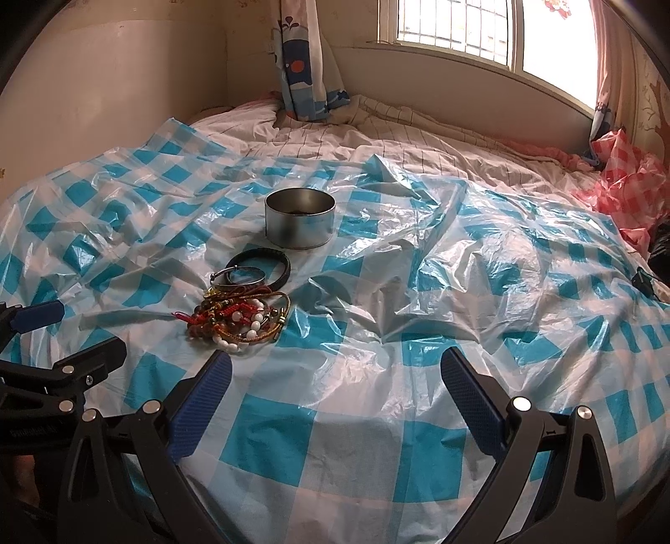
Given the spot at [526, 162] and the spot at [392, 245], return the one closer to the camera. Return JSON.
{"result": "spot at [392, 245]"}
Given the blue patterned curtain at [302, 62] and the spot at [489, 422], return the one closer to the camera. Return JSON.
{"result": "spot at [489, 422]"}
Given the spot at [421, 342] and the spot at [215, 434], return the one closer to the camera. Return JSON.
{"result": "spot at [215, 434]"}
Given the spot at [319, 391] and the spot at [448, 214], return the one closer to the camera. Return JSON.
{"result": "spot at [319, 391]"}
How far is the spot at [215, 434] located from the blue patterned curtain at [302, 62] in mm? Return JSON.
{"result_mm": 1114}
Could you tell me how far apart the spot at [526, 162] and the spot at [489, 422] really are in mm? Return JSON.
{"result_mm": 1139}
